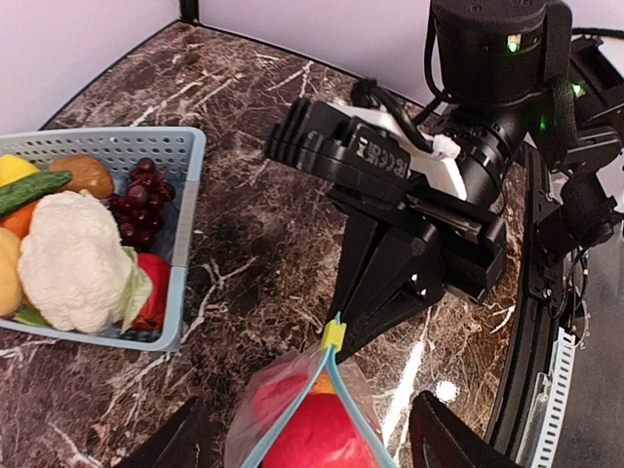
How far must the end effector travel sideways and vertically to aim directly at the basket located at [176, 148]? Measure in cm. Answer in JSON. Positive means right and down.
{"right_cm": -13.4, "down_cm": -3.8}
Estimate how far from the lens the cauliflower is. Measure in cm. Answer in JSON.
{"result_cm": 17.9}
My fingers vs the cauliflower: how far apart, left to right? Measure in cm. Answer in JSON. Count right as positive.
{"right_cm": -14.0}
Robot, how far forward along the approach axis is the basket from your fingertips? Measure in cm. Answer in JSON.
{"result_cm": 26.5}
